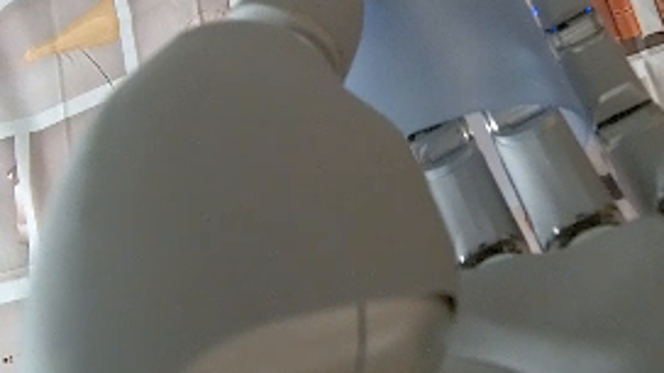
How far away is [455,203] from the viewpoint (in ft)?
0.358

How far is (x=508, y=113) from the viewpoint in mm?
109

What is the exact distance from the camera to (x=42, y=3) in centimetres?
68.3

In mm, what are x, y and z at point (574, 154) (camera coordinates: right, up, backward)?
(49, 6, -104)

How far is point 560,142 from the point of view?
10.5 cm

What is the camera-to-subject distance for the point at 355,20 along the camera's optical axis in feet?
0.309

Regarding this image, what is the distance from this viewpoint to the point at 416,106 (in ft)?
0.359

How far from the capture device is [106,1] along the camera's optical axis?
0.642 m

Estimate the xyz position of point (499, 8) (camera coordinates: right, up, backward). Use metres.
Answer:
(0.039, 0.038, -0.120)

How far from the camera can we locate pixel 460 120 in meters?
0.109

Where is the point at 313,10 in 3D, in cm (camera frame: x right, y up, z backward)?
(-0.3, 2.6, -8.6)

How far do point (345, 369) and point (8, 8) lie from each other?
0.795m

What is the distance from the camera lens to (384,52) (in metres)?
0.116
